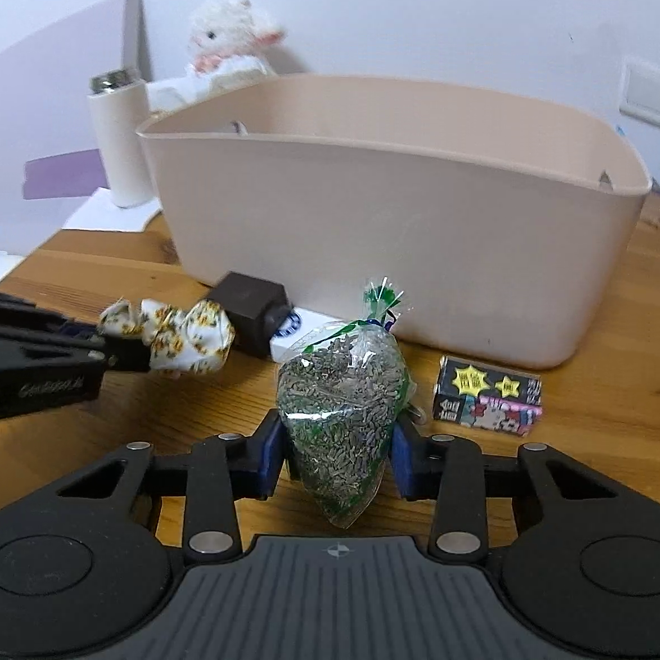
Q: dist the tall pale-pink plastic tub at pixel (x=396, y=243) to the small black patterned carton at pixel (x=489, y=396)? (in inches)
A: About 3.3 inches.
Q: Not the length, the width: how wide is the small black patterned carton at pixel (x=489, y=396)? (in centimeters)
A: About 3.2 centimeters.
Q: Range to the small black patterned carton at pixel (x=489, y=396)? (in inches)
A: About 7.4 inches.
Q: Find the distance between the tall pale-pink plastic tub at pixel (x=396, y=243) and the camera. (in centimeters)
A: About 19.3 centimeters.
